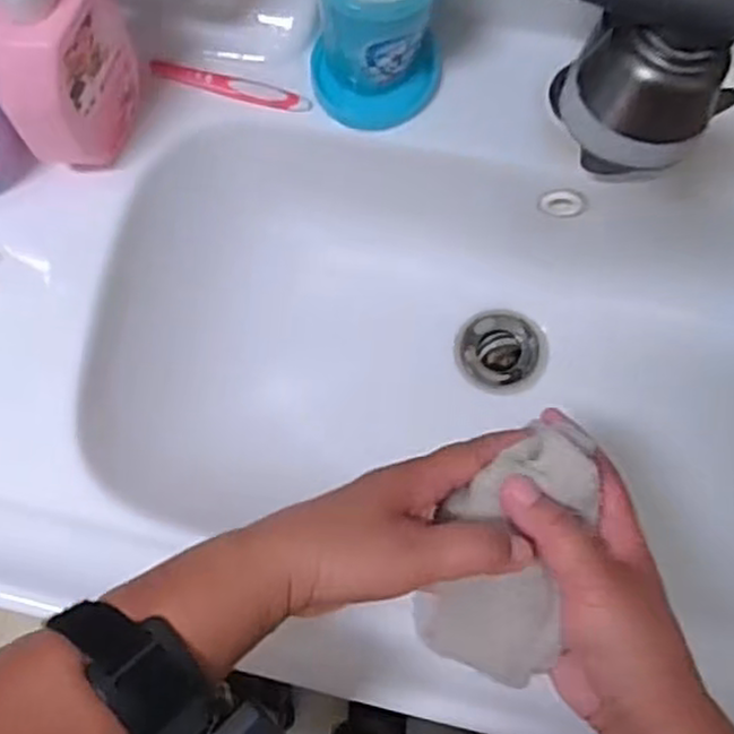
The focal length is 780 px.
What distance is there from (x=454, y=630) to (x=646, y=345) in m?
0.318

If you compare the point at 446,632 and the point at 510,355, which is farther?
the point at 510,355

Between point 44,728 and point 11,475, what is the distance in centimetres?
33.1

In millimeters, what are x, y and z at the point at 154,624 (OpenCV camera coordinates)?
(-84, 102, 290)

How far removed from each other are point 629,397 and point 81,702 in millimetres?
485

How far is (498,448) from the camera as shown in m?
0.391

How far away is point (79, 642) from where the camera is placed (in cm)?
28.3

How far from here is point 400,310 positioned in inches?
25.33

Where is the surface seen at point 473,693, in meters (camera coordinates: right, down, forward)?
(0.060, 0.191, 0.449)

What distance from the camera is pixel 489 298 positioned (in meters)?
0.649

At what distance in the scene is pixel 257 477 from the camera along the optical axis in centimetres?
58.8

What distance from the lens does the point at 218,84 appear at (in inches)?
21.21

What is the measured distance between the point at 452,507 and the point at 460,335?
0.939 feet

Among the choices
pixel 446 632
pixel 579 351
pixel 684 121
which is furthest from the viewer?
pixel 579 351

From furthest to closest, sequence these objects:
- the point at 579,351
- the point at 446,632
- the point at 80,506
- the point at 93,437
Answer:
the point at 579,351 → the point at 80,506 → the point at 93,437 → the point at 446,632

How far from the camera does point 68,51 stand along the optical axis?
1.574 ft

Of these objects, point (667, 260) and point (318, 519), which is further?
point (667, 260)

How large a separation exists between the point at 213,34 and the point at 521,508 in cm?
38.5

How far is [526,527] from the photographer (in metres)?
0.369

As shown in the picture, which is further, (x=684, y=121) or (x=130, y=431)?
(x=130, y=431)

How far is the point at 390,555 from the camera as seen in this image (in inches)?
12.74

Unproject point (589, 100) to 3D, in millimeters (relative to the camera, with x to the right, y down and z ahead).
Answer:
(82, -99, 325)

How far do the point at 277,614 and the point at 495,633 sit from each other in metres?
0.119
